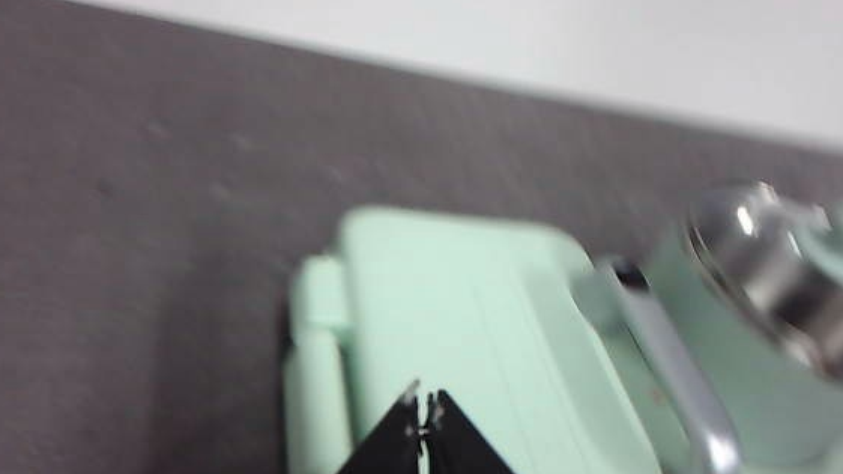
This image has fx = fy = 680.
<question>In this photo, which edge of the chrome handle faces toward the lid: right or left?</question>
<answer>right</answer>
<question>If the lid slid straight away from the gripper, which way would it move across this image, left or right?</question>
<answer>right</answer>
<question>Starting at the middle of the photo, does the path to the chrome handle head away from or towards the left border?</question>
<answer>away from</answer>
